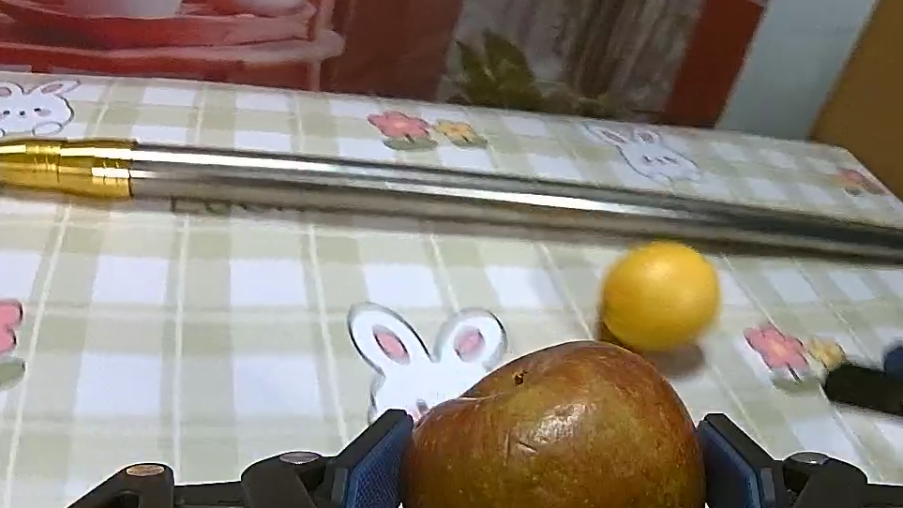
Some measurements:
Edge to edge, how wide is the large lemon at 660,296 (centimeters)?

About 6.0 cm.

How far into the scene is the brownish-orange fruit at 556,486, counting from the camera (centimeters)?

About 11.2 cm.

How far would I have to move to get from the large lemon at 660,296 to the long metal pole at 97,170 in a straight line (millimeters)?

About 288 mm.

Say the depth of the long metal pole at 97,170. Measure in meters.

About 0.296 m.

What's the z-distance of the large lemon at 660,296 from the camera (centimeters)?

About 33.2 cm.

